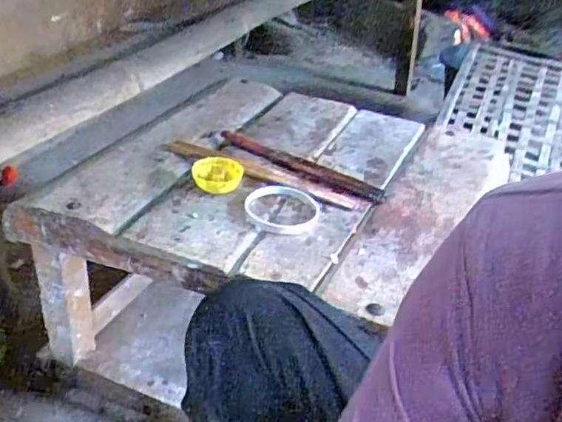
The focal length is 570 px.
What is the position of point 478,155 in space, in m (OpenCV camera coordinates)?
(0.305, -0.085, 0.878)

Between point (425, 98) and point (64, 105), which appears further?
point (425, 98)

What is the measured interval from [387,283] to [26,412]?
527mm

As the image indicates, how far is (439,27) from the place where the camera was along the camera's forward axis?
6.940 feet

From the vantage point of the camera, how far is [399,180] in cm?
78.7

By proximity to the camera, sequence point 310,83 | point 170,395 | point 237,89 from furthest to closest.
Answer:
point 310,83
point 237,89
point 170,395

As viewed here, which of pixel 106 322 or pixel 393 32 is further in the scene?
pixel 393 32

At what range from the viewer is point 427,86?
2.03 meters

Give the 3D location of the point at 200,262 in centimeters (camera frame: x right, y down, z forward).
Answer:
(-8.5, 5.4, 60.0)

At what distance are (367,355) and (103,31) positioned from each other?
105.6 centimetres

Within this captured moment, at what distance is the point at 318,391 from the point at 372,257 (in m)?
0.18

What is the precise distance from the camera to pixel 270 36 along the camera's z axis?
5.658 ft

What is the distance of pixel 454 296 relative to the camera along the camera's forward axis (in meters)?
0.26

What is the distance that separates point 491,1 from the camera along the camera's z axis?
7.057ft

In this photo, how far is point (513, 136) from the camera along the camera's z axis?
1.15 m

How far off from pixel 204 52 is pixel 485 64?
27.74 inches

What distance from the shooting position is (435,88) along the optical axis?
2.05m

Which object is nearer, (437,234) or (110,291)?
(437,234)

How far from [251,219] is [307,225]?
0.07m

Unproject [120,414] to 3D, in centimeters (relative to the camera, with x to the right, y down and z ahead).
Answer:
(-22.7, 28.7, 80.2)

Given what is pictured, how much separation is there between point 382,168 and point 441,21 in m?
1.52

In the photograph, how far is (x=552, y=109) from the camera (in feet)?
4.09

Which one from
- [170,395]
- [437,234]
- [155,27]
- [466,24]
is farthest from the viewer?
[466,24]
